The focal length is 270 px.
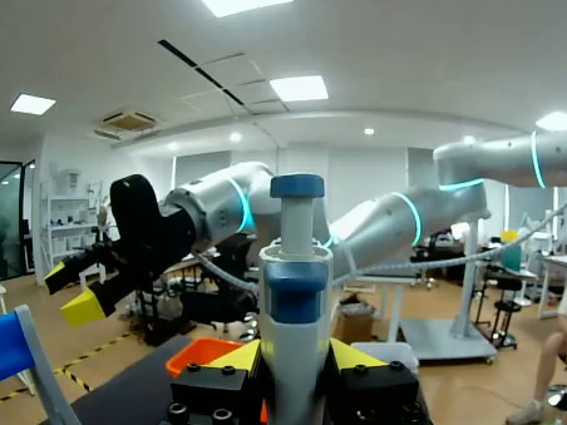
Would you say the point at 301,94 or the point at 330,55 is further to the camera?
the point at 301,94

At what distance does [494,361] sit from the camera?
4.641ft

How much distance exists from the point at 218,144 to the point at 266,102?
2121mm

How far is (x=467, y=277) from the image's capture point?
1831 millimetres

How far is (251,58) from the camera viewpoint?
7.433 ft

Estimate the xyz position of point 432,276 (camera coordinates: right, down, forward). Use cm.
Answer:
(280.1, 114.8, 435.6)

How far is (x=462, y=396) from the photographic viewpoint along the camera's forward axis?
3.697ft

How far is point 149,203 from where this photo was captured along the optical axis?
0.26m

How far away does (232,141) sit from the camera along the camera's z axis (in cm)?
500.6

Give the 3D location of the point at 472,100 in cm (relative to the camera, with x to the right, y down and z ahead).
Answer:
(227.3, -145.7, 246.1)

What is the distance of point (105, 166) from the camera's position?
4.40 m

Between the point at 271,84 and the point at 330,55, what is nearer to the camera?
the point at 330,55

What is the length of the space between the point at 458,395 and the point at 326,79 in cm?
316.8

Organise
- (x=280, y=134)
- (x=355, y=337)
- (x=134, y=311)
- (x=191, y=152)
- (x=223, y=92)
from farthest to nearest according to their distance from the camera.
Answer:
(x=191, y=152), (x=280, y=134), (x=223, y=92), (x=134, y=311), (x=355, y=337)

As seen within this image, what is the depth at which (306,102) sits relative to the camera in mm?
3419

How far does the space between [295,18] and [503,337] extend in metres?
3.21

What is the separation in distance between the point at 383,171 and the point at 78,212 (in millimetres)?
5770

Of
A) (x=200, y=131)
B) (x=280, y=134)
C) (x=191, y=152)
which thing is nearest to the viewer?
(x=200, y=131)

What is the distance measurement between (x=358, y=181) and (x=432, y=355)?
387.0cm

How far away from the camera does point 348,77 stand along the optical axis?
2584 mm

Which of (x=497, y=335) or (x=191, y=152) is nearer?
(x=497, y=335)

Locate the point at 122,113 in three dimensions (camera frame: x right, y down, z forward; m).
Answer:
(-2.355, -1.521, 3.211)

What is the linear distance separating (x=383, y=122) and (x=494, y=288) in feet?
10.92
